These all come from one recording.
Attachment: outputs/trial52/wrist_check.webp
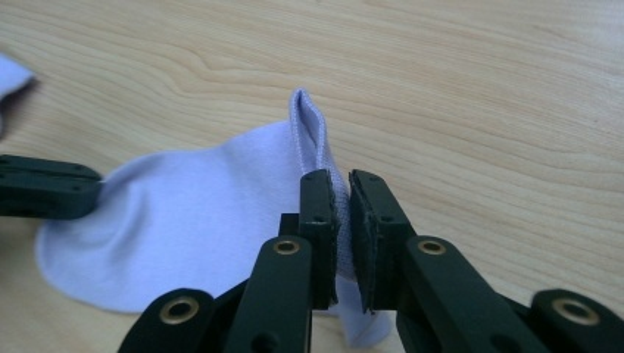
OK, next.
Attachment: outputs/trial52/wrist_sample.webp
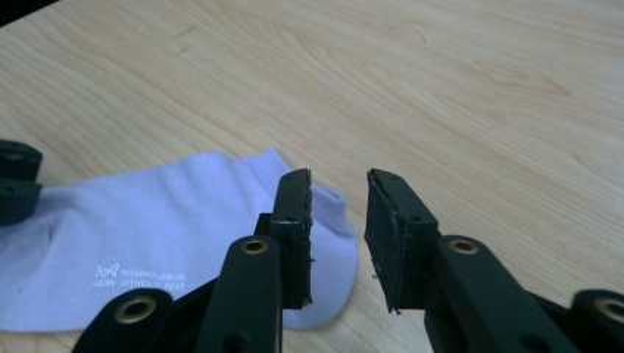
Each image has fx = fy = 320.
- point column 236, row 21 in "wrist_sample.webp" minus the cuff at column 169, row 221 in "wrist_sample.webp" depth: 11.1 centimetres
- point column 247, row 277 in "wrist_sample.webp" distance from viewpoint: 6.0 centimetres
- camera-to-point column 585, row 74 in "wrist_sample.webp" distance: 20.8 centimetres
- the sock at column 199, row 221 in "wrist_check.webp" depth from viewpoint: 15.5 centimetres
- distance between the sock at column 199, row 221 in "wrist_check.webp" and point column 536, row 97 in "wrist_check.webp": 18.9 centimetres
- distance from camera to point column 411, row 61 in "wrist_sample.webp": 22.6 centimetres
